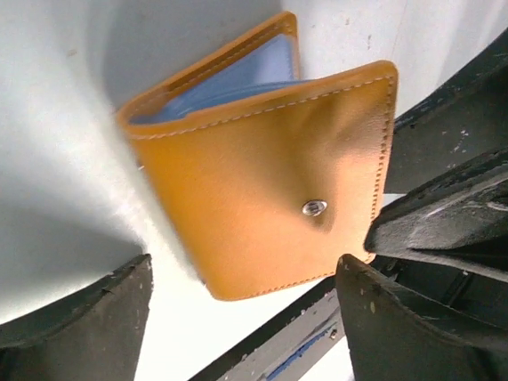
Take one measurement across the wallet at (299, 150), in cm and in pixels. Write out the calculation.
Physical span ≈ 8.1 cm
Edge pixels: (171, 220), (394, 99)
Apparent span = sqrt((394 - 171)^2 + (220 - 99)^2) = 254 px
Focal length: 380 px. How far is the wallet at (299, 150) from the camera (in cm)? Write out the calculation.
Distance from the camera = focal length * physical span / apparent span = 380 * 8.1 / 254 = 12.1 cm
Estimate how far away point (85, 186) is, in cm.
11.7
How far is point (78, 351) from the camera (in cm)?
8.5
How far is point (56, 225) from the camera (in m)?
0.116
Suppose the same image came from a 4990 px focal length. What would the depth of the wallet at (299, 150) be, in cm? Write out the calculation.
Distance from the camera = focal length * physical span / apparent span = 4990 * 8.1 / 254 = 159.1 cm
